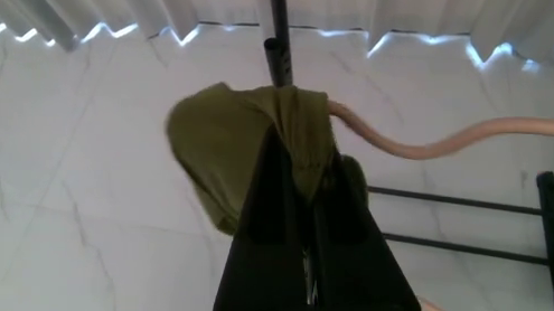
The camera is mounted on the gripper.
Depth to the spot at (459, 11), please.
It's 126.7 cm away.
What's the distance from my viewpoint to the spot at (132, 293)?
110.4 cm or so.
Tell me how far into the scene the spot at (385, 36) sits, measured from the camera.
Around 140.3 cm.
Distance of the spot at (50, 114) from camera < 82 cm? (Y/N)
N
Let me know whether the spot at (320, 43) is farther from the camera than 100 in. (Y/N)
N
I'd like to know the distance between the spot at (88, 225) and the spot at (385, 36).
That's roughly 129.0 cm.
